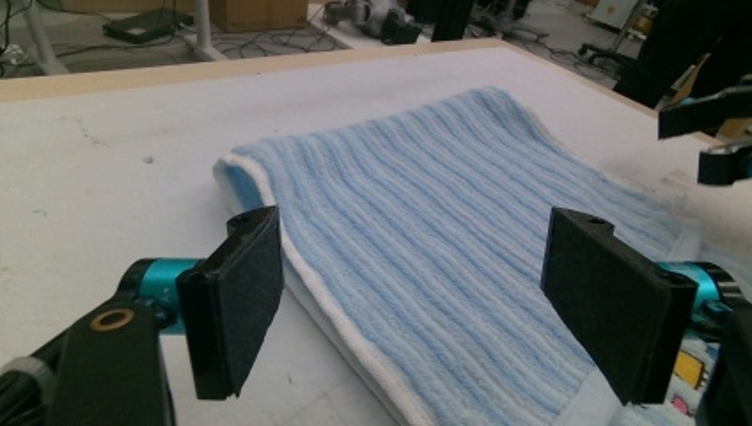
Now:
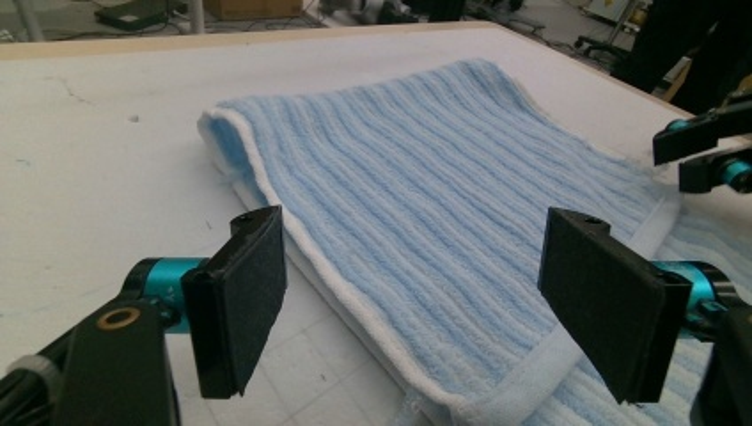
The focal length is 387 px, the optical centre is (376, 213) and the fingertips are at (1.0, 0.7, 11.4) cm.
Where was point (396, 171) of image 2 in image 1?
[412, 213]
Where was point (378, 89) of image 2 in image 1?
[391, 123]
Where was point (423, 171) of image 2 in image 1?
[439, 212]
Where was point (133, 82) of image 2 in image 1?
[147, 119]
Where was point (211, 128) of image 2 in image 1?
[227, 174]
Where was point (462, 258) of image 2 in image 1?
[482, 309]
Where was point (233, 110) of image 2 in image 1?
[249, 158]
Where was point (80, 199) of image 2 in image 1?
[96, 252]
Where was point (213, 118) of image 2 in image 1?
[229, 165]
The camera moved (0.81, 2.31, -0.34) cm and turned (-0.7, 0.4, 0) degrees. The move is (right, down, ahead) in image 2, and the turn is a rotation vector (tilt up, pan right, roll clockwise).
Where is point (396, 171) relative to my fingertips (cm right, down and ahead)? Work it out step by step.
Match in image 1: (412, 213)
Lens distortion: small
Corrected for the turn = (412, 213) rotated by (0.7, -0.4, 0) degrees = (409, 208)
Disparity in y = 208 - 171 = 37 px
Pixels from centre = 208 - 213 = -5 px
Depth = (focal length × move down - pixels from centre × move ahead) / disparity = (387 × 2.31 - (-5) × (-0.34)) / 37 = (893.97 - 1.7) / 37 = 892.27 / 37 = 24.1 cm
Right of the camera = (x - centre x) × depth / focal length = (396 - 376) × 24.1 / 387 = 1.2 cm
Down from the camera = (y - centre y) × depth / focal length = (171 - 213) × 24.1 / 387 = -2.6 cm
Offset = (right, down, depth) - fingertips = (1.2, -2.6, 24.1) - (1.0, 0.7, 11.4) = (0.2, -3.3, 12.7) cm
If I closed now, would that point be between the fingertips? no
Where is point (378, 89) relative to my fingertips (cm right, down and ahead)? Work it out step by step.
Match in image 1: (391, 123)
Lens distortion: small
Corrected for the turn = (391, 123) rotated by (0.7, -0.4, 0) degrees = (388, 118)
Disparity in y = 118 - 89 = 29 px
Pixels from centre = 118 - 213 = -95 px
Depth = (focal length × move down - pixels from centre × move ahead) / disparity = (387 × 2.31 - (-95) × (-0.34)) / 29 = (893.97 - 32.3) / 29 = 861.67 / 29 = 29.7 cm
Right of the camera = (x - centre x) × depth / focal length = (378 - 376) × 29.7 / 387 = 0.2 cm
Down from the camera = (y - centre y) × depth / focal length = (89 - 213) × 29.7 / 387 = -9.5 cm
Offset = (right, down, depth) - fingertips = (0.2, -9.5, 29.7) - (1.0, 0.7, 11.4) = (-0.8, -10.2, 18.3) cm
If I closed now, would that point be between the fingertips? no
